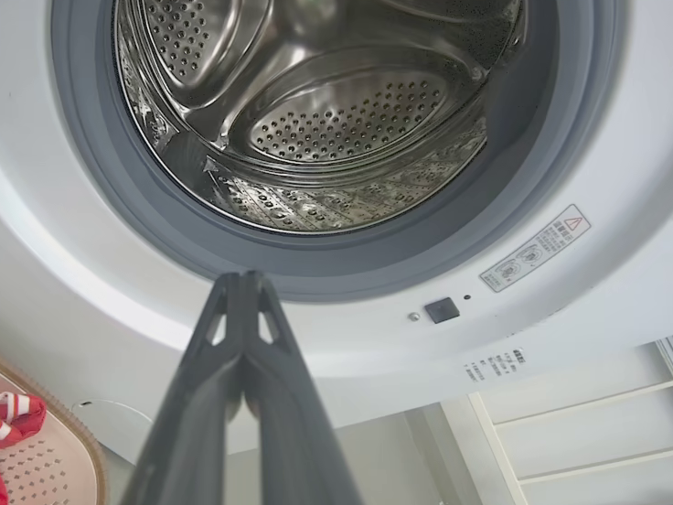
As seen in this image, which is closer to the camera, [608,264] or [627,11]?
[627,11]

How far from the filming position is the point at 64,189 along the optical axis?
12.85 inches

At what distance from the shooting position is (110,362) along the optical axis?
424mm

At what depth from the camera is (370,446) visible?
1.321 m

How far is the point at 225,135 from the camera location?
28.16 inches

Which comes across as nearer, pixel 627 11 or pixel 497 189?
pixel 627 11

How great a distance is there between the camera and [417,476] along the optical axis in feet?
5.151

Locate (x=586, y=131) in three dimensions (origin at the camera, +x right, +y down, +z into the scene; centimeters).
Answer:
(15.3, -7.6, 31.0)

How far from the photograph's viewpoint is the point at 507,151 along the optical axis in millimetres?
350

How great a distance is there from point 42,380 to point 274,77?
1.689ft

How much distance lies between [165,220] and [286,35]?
401mm

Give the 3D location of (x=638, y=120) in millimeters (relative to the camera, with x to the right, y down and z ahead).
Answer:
(182, -81, 307)

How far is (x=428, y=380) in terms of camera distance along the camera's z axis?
43.3 cm

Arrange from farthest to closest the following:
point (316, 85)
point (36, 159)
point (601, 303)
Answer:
point (316, 85), point (601, 303), point (36, 159)

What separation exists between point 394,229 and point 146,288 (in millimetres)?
229

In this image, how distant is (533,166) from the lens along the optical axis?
1.060 feet

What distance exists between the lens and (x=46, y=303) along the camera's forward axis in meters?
0.373

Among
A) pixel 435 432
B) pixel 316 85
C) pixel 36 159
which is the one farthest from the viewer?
pixel 435 432

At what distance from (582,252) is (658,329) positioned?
9.7 cm

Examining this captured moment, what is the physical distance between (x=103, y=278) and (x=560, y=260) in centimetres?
37.7

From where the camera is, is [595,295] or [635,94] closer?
[635,94]

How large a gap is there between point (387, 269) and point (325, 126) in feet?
1.345

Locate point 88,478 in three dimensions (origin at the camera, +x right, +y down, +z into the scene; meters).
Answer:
(-0.241, 0.223, 0.398)
